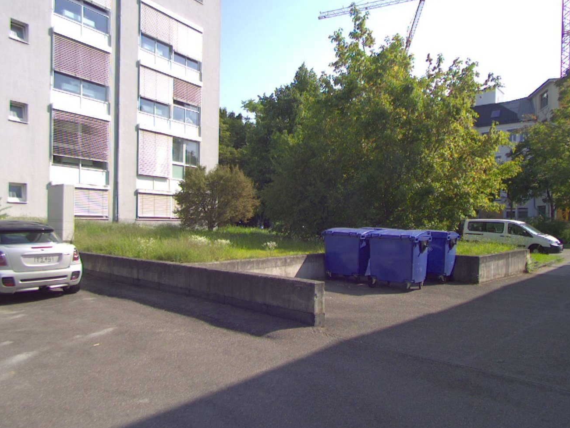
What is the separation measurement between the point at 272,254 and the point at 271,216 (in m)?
6.94

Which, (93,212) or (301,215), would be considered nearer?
(301,215)

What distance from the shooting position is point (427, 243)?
9921 millimetres

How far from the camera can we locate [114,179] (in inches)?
796

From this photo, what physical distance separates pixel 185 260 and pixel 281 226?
8735 mm

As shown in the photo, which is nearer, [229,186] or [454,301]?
[454,301]

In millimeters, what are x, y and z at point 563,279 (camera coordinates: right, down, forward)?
(7999, 1816, 12865)

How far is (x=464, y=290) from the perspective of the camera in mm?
10046

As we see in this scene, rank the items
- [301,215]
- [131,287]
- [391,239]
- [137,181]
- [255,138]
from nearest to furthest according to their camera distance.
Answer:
[131,287], [391,239], [301,215], [137,181], [255,138]

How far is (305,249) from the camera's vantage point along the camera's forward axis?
1209 cm

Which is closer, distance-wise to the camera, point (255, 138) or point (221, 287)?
point (221, 287)

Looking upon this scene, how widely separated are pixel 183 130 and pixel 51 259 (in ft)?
56.1

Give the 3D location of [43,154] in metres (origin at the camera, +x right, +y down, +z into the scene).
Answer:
(-9.91, -2.35, 17.46)

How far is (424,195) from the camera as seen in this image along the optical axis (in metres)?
14.8

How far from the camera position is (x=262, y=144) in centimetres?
3333

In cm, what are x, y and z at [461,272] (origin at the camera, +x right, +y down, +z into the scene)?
(468, 151, 1177)

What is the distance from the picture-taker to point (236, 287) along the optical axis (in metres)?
6.87

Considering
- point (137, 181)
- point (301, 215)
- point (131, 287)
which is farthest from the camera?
point (137, 181)

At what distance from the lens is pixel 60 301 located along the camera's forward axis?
748cm

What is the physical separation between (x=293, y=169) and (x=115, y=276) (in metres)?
8.75

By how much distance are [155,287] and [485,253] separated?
8504 millimetres

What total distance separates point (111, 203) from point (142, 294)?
13796 millimetres

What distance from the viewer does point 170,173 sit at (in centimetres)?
2307
